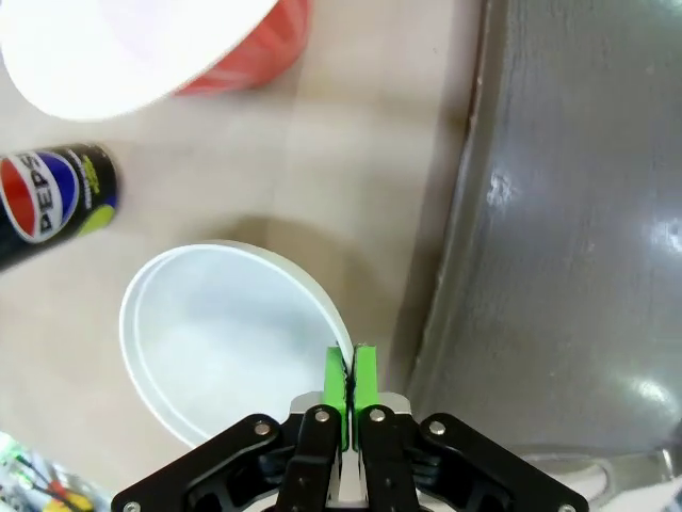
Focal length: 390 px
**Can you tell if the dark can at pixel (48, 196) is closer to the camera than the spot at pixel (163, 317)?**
yes

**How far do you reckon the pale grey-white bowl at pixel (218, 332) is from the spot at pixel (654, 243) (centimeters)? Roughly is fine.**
24cm

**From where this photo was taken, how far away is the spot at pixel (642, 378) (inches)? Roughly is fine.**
8in

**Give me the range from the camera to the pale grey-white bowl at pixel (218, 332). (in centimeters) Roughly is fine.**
17cm

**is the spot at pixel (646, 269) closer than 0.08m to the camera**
no

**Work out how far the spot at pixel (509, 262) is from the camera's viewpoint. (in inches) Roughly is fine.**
7in

